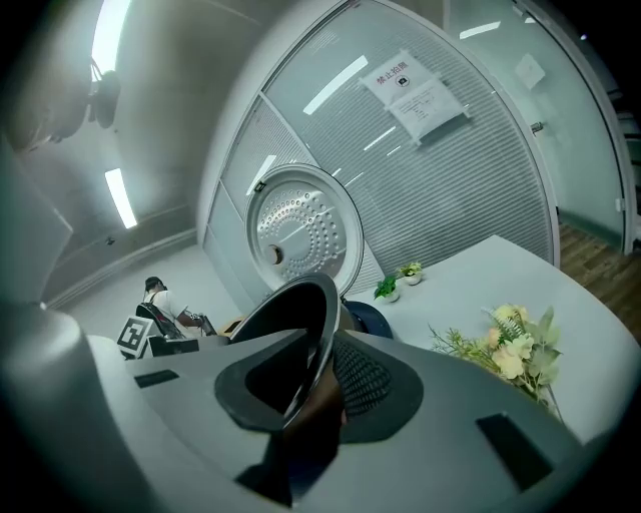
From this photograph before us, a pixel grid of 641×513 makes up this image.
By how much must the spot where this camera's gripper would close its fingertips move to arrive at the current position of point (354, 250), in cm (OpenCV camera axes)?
(5.8, -5.8, 11.8)

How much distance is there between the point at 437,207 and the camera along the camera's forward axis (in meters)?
0.641

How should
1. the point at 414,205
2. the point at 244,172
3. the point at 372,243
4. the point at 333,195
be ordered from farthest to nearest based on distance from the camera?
the point at 244,172, the point at 372,243, the point at 414,205, the point at 333,195

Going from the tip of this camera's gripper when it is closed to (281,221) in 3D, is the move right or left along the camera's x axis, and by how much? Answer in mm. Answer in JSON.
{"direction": "left", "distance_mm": 67}

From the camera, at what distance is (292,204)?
0.862 feet

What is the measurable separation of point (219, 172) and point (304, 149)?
1257 mm

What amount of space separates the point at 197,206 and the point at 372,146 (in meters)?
2.852

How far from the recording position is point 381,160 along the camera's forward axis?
2.279ft

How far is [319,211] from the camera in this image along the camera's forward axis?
0.792 feet

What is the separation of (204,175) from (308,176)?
2.386 meters

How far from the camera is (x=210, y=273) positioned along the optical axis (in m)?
2.911

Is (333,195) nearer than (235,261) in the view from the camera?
Yes

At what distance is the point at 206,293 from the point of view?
2729 millimetres

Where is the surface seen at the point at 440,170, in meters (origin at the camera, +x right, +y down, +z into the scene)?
(0.581, -0.405, 0.564)

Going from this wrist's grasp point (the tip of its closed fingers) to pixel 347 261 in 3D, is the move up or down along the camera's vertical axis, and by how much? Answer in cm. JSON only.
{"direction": "up", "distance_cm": 4.2}

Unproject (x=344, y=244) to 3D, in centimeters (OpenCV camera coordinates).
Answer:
(3.8, -1.5, 23.8)

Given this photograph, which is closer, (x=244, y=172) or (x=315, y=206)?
(x=315, y=206)

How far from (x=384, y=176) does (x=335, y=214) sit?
68.5 centimetres

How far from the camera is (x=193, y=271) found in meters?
2.694

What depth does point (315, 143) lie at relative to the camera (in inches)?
32.57

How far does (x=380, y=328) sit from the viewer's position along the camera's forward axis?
5.88 inches

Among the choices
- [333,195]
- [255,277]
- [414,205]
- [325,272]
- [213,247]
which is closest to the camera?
[333,195]

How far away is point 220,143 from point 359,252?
1.998 meters

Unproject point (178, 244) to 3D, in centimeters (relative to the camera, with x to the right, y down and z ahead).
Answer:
(-306.4, -20.2, 257.1)

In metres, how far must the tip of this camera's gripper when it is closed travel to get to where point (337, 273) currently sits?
0.159

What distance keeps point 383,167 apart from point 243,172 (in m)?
1.263
